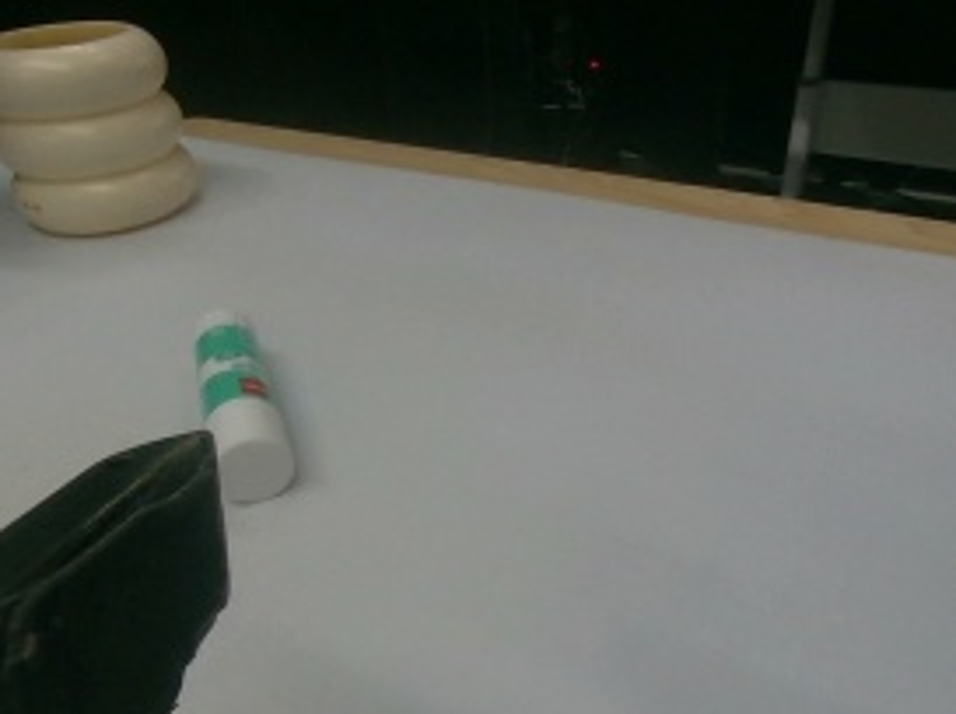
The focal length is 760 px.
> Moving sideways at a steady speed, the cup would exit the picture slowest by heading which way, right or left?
Right
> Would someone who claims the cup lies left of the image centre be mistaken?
No
